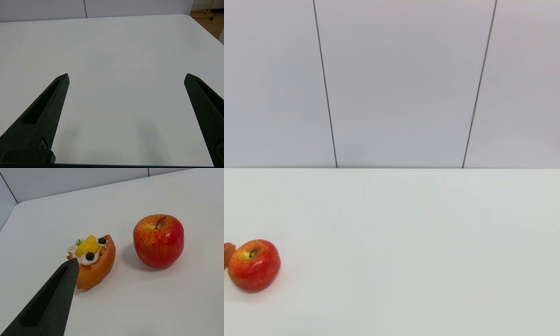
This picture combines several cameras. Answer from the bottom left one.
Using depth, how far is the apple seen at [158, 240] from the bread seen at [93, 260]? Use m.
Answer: 0.100 m
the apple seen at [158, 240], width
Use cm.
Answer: 7.4 cm
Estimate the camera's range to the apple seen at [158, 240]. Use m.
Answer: 0.272 m
